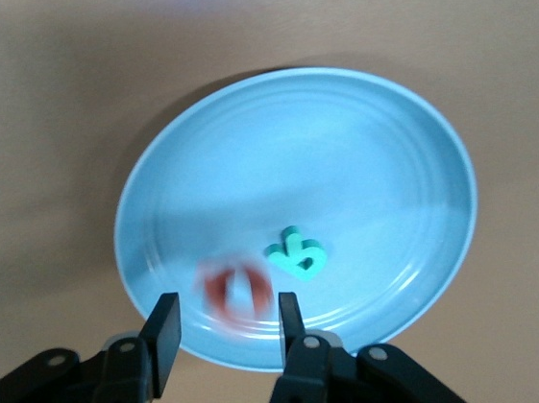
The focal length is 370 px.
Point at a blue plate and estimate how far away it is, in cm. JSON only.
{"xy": [337, 154], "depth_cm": 20.4}
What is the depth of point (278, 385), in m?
0.089
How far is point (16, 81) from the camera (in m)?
0.176
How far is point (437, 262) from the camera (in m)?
0.227
